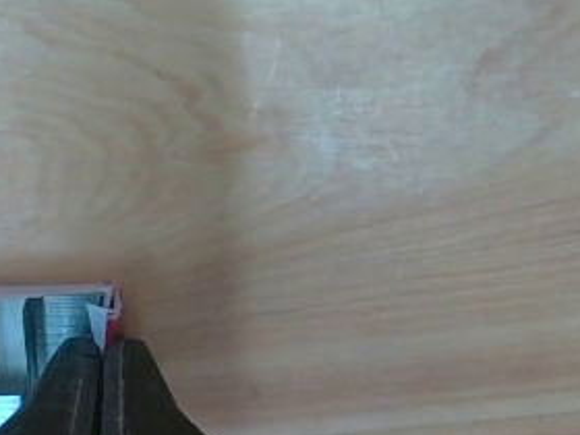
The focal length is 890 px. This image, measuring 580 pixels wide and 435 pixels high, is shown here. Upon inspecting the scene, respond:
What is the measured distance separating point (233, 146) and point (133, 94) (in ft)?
0.06

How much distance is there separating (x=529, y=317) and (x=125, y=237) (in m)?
0.07

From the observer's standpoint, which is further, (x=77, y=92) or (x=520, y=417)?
(x=520, y=417)

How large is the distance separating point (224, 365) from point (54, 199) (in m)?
0.04

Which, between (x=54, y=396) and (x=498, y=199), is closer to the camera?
(x=54, y=396)

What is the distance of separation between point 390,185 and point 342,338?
2.7 cm

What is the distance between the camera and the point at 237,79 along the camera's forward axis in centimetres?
13.6

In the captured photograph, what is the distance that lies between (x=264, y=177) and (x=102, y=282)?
3.1 centimetres

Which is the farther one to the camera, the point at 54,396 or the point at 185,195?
the point at 185,195

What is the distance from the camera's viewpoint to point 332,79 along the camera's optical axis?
13.8 centimetres

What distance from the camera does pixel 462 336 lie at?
154 millimetres

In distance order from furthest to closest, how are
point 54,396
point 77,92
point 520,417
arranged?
1. point 520,417
2. point 77,92
3. point 54,396

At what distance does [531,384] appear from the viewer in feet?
0.52

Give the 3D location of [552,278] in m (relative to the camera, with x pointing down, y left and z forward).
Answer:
(0.010, -0.040, 0.153)

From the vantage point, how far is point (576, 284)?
0.504 feet

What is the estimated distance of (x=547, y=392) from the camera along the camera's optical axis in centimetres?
16.0

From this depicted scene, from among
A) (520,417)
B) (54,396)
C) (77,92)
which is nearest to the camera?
(54,396)

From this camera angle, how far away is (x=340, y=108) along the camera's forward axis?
0.458 feet

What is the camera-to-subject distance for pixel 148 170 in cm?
13.9

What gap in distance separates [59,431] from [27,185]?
5.3cm

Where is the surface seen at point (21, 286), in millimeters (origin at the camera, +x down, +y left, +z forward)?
(11, 43, 139)

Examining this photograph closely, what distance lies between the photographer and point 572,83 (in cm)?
14.3

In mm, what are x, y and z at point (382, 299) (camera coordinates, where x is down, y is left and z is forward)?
(13, -14, 150)
